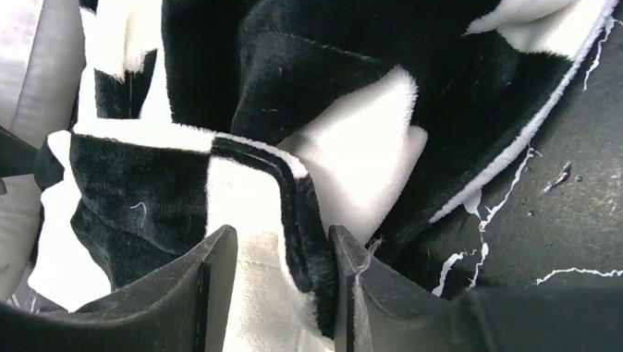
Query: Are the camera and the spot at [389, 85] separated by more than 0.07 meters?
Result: Yes.
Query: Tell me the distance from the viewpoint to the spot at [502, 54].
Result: ~0.144 meters.
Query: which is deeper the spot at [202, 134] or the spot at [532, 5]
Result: The spot at [202, 134].
